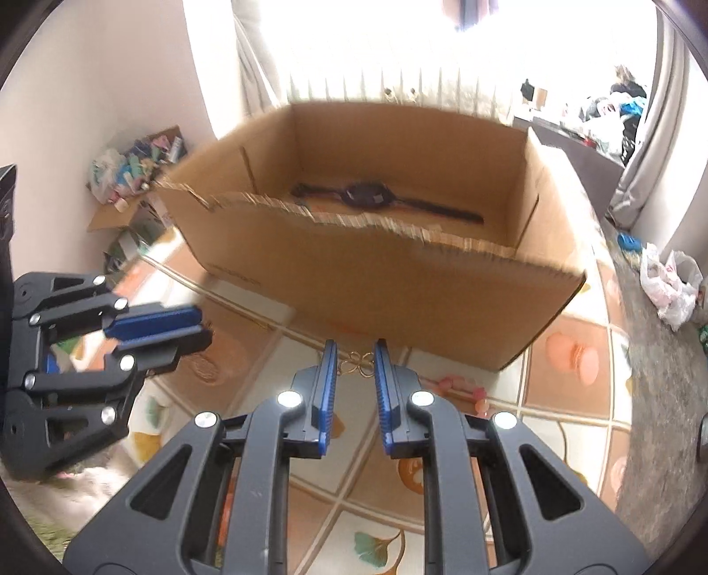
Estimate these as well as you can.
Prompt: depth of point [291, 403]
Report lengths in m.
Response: Its depth is about 0.081 metres.

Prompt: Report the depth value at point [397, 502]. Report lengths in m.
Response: I'd say 0.130 metres.

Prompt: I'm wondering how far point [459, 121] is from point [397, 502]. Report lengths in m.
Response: Approximately 0.347 metres.

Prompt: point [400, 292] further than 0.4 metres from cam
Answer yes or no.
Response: no

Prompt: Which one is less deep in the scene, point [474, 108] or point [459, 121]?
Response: That's point [459, 121].

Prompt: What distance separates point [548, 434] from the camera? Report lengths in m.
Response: Point [548, 434] sits about 0.140 metres away.

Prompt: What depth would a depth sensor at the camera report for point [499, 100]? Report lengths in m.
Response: It's 1.554 metres away.

